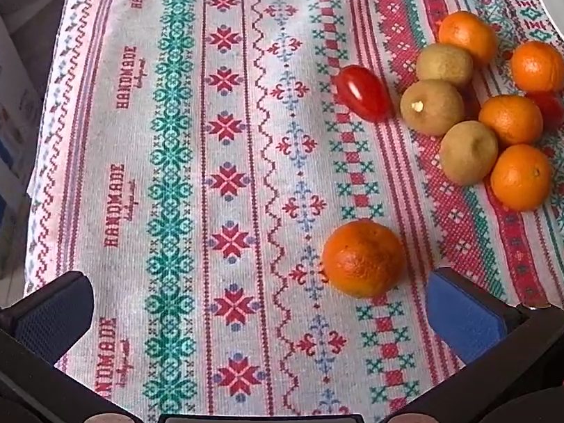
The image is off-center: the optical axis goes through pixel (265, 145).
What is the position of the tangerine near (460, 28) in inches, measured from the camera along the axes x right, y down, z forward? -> (4.0, -2.5, 9.9)
